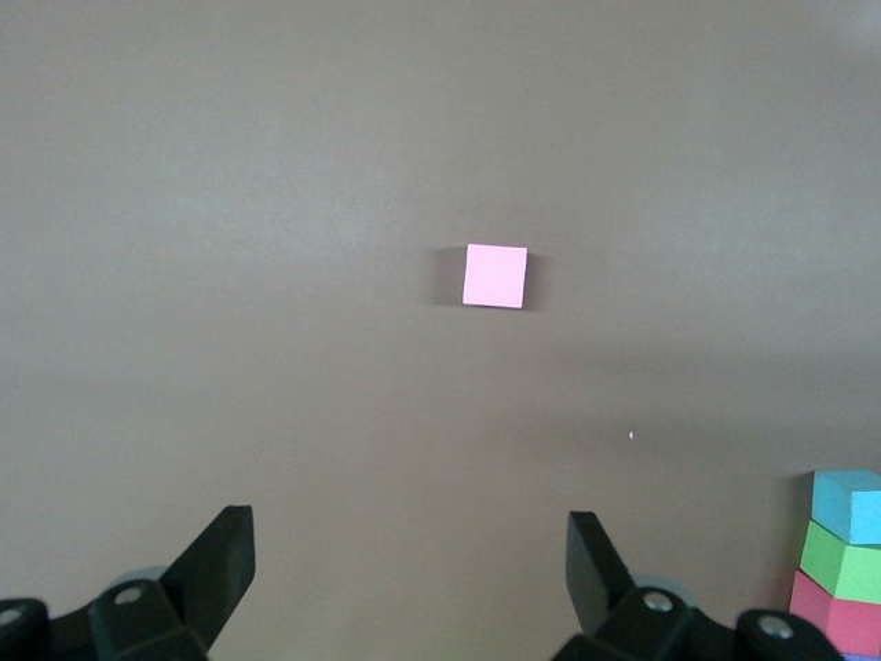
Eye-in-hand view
Q1. To lose sight of the green block seen at [843, 568] as quickly as possible by panning, which way should the camera go, right or left?
A1. left

Q2. Suppose the pale pink block seen at [493, 267] leans over sideways onto the green block seen at [843, 568]. Which side of the pale pink block seen at [493, 267] should be propped, right or left, camera's view?
A2. right

Q3. If the robot turns its camera a little to the left, does the blue block seen at [845, 495] move toward the middle of the view?
A3. no

Q4. Suppose the arm on whichever side of the frame is closer handles the blue block seen at [845, 495]. Is that the left-side arm?
A4. no

